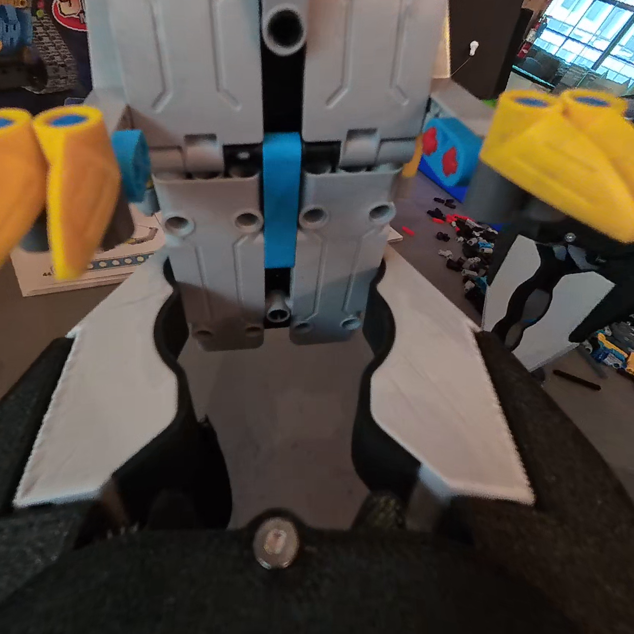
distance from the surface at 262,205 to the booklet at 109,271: 20.2 centimetres
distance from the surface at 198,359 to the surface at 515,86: 526.7 centimetres
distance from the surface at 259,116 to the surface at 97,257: 22.5 centimetres
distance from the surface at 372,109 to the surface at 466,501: 7.0 centimetres
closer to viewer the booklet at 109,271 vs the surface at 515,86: The booklet at 109,271
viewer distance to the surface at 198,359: 24.2 centimetres
